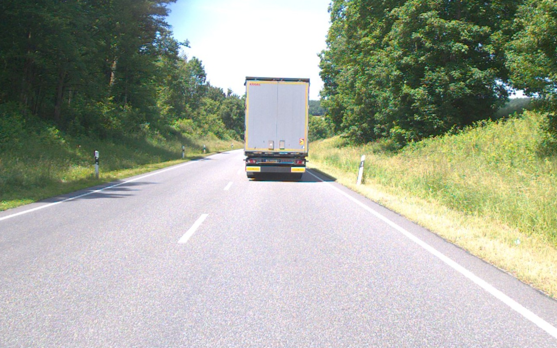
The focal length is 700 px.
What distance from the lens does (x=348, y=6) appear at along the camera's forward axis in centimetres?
4575

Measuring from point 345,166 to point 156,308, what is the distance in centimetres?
3568

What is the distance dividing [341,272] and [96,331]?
3490mm

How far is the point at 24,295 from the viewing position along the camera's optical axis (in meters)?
7.14

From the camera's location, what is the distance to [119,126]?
6199cm

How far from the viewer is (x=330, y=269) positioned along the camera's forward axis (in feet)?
28.5

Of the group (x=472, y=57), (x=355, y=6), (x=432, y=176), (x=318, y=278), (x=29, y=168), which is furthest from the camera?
(x=355, y=6)

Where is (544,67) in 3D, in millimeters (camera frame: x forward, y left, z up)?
(20155, -7741, 2967)

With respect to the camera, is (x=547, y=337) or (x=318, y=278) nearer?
(x=547, y=337)

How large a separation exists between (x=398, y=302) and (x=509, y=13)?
35048 millimetres

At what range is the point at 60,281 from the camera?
782 cm

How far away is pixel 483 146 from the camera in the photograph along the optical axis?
89.8ft

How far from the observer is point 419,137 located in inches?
1513

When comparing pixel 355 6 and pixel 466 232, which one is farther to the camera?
pixel 355 6

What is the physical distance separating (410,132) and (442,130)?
6.58 feet

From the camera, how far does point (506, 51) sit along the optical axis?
3460 cm

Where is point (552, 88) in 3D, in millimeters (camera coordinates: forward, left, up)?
(21559, -8502, 2539)

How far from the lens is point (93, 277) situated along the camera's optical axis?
7994 millimetres

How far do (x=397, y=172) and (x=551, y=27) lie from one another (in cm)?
1022

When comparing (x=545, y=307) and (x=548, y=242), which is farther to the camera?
(x=548, y=242)

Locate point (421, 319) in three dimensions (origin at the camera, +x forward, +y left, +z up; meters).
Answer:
(6.30, -1.28, -1.24)

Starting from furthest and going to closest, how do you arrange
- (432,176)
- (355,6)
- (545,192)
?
(355,6) → (432,176) → (545,192)

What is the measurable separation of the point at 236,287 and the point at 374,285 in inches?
58.6
